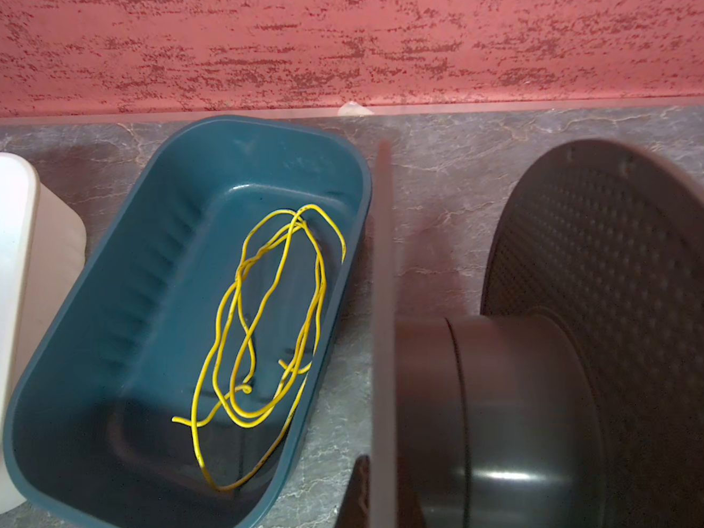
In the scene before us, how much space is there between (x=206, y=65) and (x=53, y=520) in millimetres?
358

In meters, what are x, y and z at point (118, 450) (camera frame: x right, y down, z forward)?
(-0.153, 0.115, 0.244)

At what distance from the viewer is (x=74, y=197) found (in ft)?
1.164

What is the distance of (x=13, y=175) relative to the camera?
29.4cm

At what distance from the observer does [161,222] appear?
283 mm

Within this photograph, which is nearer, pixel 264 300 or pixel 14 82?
pixel 264 300

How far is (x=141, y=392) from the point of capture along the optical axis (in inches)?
10.36

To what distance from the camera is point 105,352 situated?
25.4 centimetres

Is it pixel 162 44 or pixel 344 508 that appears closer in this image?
pixel 344 508

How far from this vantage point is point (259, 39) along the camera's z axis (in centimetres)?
32.7

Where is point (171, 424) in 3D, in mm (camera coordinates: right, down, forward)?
(-122, 103, 251)

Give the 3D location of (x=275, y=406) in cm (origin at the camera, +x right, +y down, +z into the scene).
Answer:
(-5.1, 8.9, 24.2)

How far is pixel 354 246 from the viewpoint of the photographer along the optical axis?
0.217 metres

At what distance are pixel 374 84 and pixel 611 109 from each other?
21.8 cm

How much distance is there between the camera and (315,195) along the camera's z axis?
1.002 ft

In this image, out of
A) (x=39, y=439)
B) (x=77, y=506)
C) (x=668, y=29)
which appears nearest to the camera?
(x=77, y=506)

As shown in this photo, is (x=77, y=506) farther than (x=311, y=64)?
No

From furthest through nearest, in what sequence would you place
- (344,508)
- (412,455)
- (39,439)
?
(39,439)
(412,455)
(344,508)

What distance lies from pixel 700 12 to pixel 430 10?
0.208 m

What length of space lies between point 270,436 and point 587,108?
1.206 feet

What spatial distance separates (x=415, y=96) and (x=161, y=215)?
0.835ft

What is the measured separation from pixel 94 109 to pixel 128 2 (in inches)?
6.23

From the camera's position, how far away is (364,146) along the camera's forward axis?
333 millimetres
